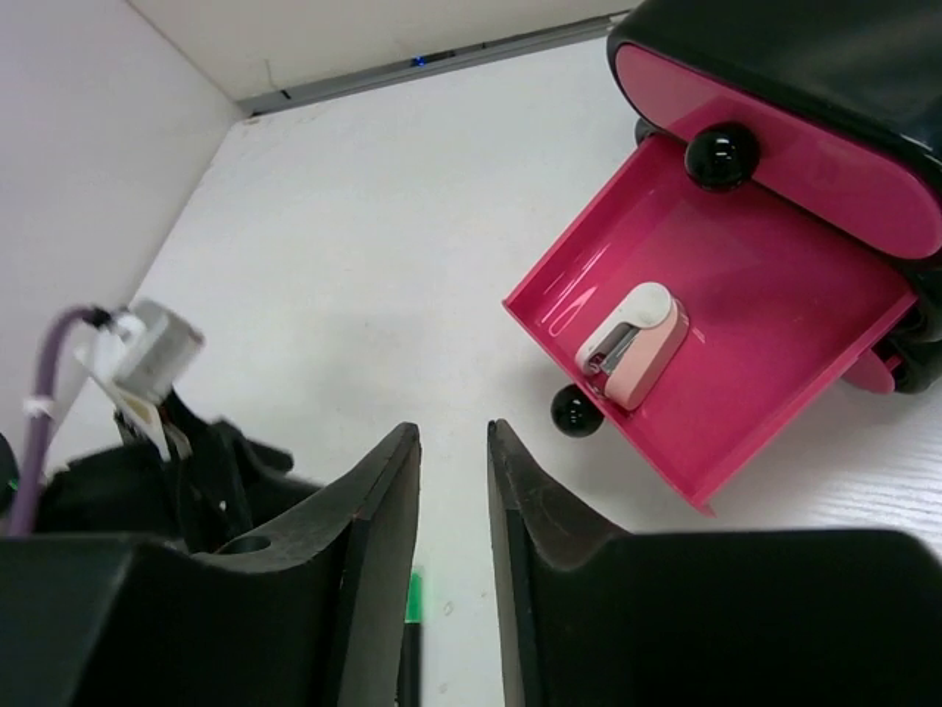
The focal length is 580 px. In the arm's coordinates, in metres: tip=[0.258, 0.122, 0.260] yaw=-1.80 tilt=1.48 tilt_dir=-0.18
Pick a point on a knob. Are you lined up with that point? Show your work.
Knob: pixel (721, 158)
Going straight down, the gripper lands at: (665, 599)
Error right in the picture ≈ 0.088 m
Error up in the picture ≈ 0.133 m
Picture right, in the arm's axes = (cos(yaw), sin(yaw)) = (cos(-1.80), sin(-1.80)) = (-0.227, -0.974)
Picture up, in the arm's axes = (-sin(yaw), cos(yaw)) = (0.974, -0.227)
Move = error right × picture right + error up × picture up = 0.088 × (-0.227, -0.974) + 0.133 × (0.974, -0.227) = (0.110, -0.116) m
New position = tip + move = (0.258, 0.122) + (0.110, -0.116) = (0.368, 0.006) m
Length of the move = √(0.110² + (-0.116)²) = 0.160 m
Lined up (within 0.02 m)? 0.160 ≥ 0.02, so no
